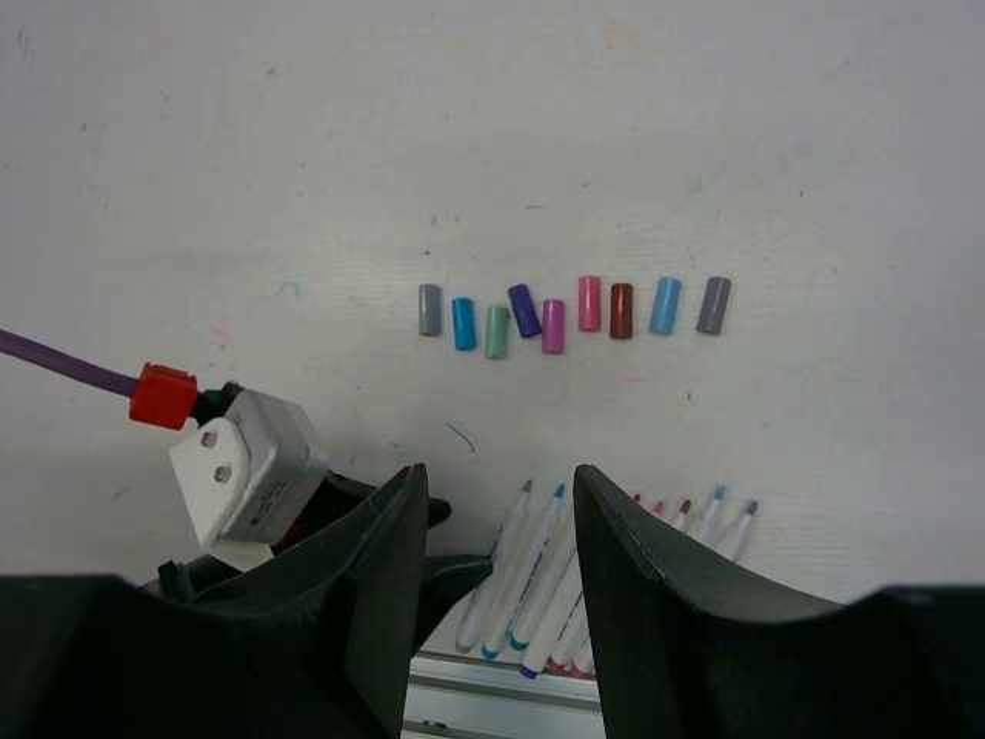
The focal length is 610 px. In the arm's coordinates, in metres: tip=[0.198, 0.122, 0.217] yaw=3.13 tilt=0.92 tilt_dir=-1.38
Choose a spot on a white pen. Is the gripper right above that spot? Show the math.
White pen: pixel (727, 538)
Where the gripper would land: (596, 415)
Error right in the picture ≈ 0.072 m
Error up in the picture ≈ -0.065 m
Picture right, in the arm's axes = (cos(yaw), sin(yaw)) = (cos(3.13), sin(3.13)) = (-1.000, 0.012)
Picture up, in the arm's axes = (-sin(yaw), cos(yaw)) = (-0.012, -1.000)
Move = error right × picture right + error up × picture up = 0.072 × (-1.000, 0.012) + (-0.065) × (-0.012, -1.000) = (-0.071, 0.066) m
New position = tip + move = (0.198, 0.122) + (-0.071, 0.066) = (0.127, 0.188) m
Distance to move = √((-0.071)² + 0.066²) = 0.097 m
Lined up (within 0.02 m)? 0.097 ≥ 0.02, so no
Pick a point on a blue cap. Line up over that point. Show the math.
Blue cap: pixel (525, 311)
Where the gripper would land: (596, 415)
Error right in the picture ≈ -0.040 m
Error up in the picture ≈ 0.060 m
Picture right, in the arm's axes = (cos(yaw), sin(yaw)) = (cos(3.13), sin(3.13)) = (-1.000, 0.012)
Picture up, in the arm's axes = (-sin(yaw), cos(yaw)) = (-0.012, -1.000)
Move = error right × picture right + error up × picture up = -0.040 × (-1.000, 0.012) + 0.060 × (-0.012, -1.000) = (0.039, -0.060) m
New position = tip + move = (0.198, 0.122) + (0.039, -0.060) = (0.237, 0.062) m
Distance to move = √(0.039² + (-0.060)²) = 0.072 m
Lined up before the move (within 0.02 m)? 0.072 ≥ 0.02, so no
